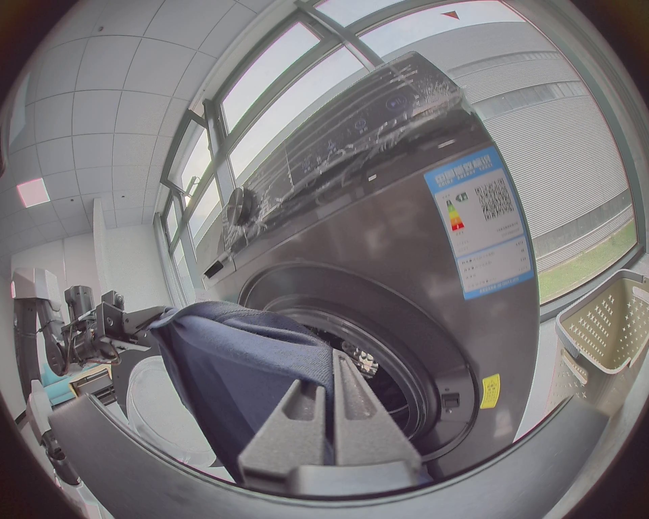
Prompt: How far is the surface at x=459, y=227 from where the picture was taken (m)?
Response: 0.116 m

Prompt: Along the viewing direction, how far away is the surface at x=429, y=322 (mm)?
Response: 145 mm

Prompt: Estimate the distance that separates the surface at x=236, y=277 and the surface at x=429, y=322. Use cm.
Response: 30.5 cm

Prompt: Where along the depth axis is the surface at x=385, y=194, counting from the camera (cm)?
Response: 14.1 cm

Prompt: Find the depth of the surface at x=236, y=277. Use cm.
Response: 30.0 cm

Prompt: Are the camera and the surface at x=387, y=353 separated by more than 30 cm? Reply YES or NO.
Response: NO

